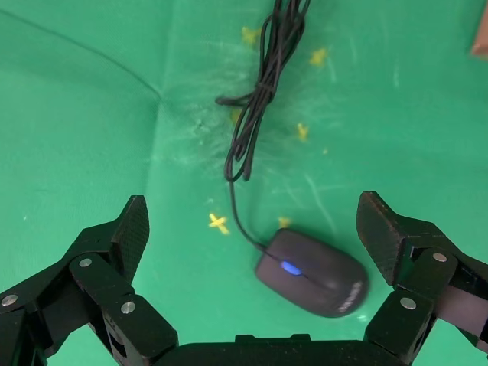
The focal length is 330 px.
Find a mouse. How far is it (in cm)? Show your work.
Position in the image: (313, 272)
Opposite edges: (299, 305), (329, 245)
Apparent size = √((329 − 299)² + (305 − 245)²) = 67 px
Real size ≈ 6.2 cm
Depth = focal length × real size / apparent size = 330 × 6.2 / 67 = 30.5 cm
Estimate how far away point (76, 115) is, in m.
0.234
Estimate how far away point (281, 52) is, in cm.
23.9
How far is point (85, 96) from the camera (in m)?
0.232
